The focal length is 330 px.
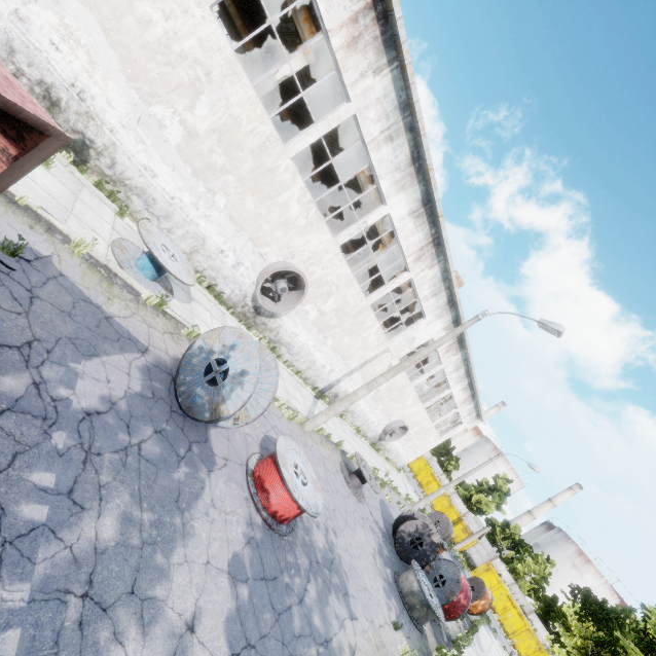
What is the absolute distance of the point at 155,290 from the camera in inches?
355

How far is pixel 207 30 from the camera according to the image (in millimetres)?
8504

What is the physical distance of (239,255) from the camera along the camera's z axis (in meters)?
12.7

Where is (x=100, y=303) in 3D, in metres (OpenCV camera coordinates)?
(-4.57, -0.48, 6.62)

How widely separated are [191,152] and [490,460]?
30.2m

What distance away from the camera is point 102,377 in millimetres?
5514

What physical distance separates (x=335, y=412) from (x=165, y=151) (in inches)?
430

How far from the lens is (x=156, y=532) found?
4724 mm

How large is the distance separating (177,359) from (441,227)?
12.5 metres

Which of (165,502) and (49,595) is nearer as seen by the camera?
(49,595)

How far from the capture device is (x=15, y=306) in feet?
15.9

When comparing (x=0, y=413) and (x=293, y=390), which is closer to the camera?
(x=0, y=413)

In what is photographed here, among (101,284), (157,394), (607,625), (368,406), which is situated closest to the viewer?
(157,394)

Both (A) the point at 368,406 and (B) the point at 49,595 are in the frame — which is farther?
(A) the point at 368,406

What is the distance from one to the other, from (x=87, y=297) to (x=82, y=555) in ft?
14.9

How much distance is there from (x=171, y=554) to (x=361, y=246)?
3441 centimetres

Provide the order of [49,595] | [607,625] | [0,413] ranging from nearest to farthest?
[49,595]
[0,413]
[607,625]

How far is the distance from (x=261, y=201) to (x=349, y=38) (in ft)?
17.7

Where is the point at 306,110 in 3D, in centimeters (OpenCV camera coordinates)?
(-126, -1314, 1989)

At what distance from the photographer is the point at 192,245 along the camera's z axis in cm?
1182

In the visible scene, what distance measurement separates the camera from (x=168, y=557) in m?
4.65

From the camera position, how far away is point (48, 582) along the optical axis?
3302 millimetres

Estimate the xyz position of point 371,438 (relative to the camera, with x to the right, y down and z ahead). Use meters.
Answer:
(3.59, 9.04, 26.90)
